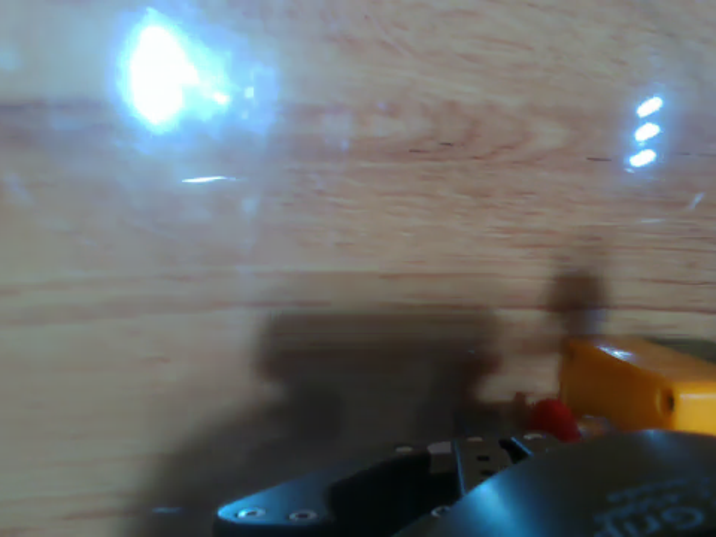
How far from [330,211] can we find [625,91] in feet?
0.423

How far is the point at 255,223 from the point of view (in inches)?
9.94

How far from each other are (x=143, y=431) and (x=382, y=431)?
9.1 centimetres

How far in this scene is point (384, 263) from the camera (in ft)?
0.860

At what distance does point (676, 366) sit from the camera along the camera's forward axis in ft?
0.747

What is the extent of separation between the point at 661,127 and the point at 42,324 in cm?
25.1

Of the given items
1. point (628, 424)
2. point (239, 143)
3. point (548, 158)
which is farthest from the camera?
point (548, 158)

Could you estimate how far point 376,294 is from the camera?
263mm

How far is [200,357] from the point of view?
0.830ft

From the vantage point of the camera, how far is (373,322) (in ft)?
0.864

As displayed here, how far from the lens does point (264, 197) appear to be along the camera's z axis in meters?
0.252

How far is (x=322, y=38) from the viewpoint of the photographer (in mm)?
251

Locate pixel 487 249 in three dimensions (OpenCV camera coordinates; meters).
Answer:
(0.052, -0.007, 0.269)

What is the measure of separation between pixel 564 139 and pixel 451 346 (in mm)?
95

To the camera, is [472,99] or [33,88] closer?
[33,88]

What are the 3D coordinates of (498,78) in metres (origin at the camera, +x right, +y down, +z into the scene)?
(0.055, -0.074, 0.263)

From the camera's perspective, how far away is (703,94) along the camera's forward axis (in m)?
0.278

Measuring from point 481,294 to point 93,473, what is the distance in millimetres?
162

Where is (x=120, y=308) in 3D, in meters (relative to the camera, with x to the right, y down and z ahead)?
(-0.087, 0.014, 0.247)

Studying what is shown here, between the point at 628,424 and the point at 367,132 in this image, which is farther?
the point at 367,132

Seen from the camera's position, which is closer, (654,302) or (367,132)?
(367,132)

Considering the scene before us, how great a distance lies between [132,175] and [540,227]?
158 millimetres

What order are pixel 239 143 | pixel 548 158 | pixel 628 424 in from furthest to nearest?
1. pixel 548 158
2. pixel 239 143
3. pixel 628 424
